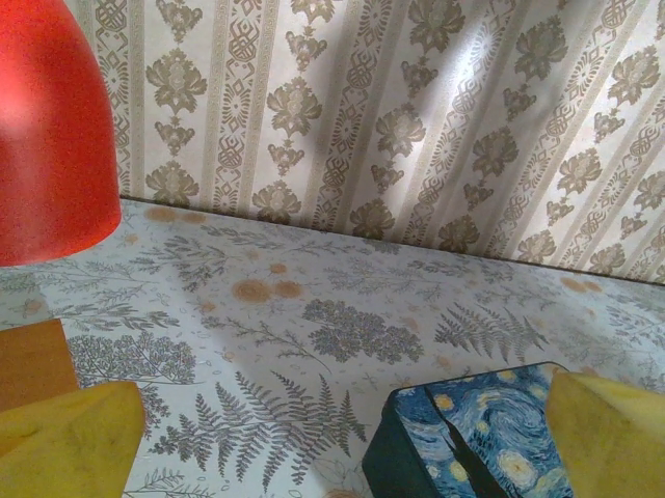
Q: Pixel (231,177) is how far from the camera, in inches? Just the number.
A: 21.6
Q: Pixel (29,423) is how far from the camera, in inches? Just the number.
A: 2.8
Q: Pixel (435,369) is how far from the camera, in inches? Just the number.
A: 15.9
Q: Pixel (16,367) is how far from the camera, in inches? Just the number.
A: 11.1
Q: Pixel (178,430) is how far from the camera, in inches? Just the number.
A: 11.4
